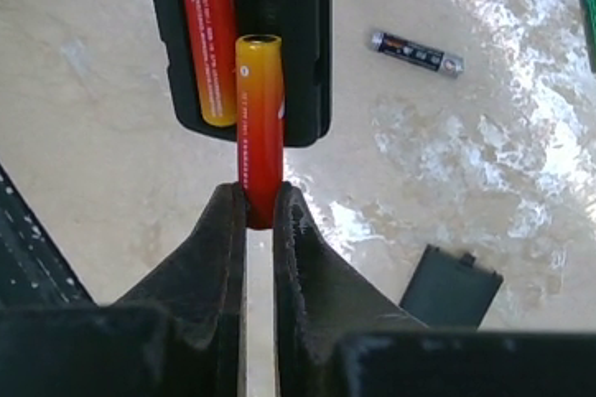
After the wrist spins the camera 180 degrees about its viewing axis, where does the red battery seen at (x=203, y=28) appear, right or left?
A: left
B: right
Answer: B
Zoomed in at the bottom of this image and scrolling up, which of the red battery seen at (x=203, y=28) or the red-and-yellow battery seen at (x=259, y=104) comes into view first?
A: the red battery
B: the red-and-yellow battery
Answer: B
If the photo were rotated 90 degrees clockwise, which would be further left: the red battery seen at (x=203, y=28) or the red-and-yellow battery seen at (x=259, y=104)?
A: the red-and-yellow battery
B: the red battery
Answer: A
